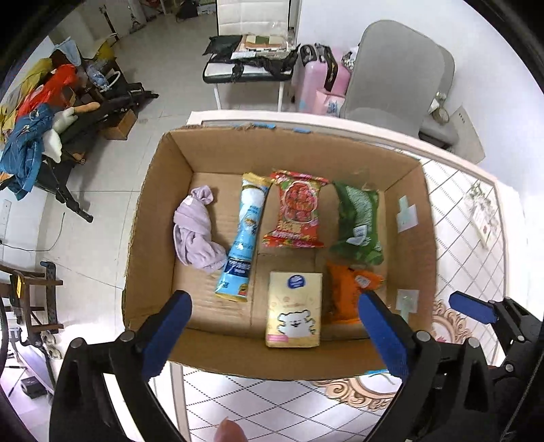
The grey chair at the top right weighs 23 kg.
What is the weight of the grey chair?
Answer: 23 kg
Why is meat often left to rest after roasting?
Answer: Resting helps the meat keep more of its juices when it is cut.
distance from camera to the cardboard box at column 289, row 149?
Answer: Approximately 0.241 metres.
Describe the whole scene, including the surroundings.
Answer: An open cardboard box holding several colourful packets and other small items sits on a table with a patterned border, with black gripper parts at the lower edges of the view. Around the table are a pale tiled floor, a grey chair and a pink suitcase. A pile of clothes lies on a dark piece of furniture at the left.
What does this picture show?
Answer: It shows a view from above of an open cardboard box with assorted small items inside, on a table in a room with a tiled floor.
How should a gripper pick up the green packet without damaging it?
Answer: Pinch it gently by an edge and lift slowly, so that the packet isn't crushed or torn.
